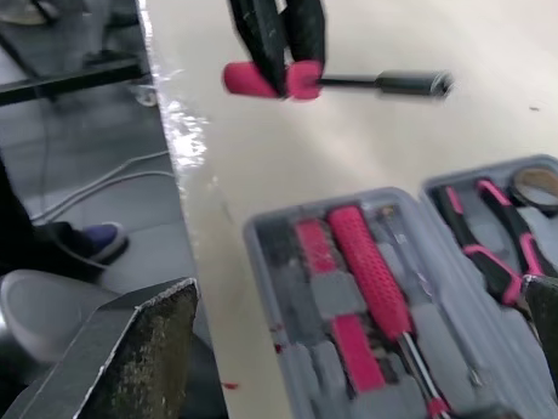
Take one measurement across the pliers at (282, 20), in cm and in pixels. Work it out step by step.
Real span ≈ 4.4 cm
Edges: (241, 38), (321, 5)
Apparent span = √((321 − 241)² + (38 − 5)²) = 87 px
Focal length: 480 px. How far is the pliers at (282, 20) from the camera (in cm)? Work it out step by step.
Distance from the camera = focal length × real span ÷ apparent span = 480 × 4.4 ÷ 87 = 24.3 cm
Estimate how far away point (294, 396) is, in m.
0.245
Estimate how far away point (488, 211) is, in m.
0.328
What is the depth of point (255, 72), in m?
0.250
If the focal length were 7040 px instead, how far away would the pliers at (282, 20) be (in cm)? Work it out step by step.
Distance from the camera = focal length × real span ÷ apparent span = 7040 × 4.4 ÷ 87 = 356.0 cm
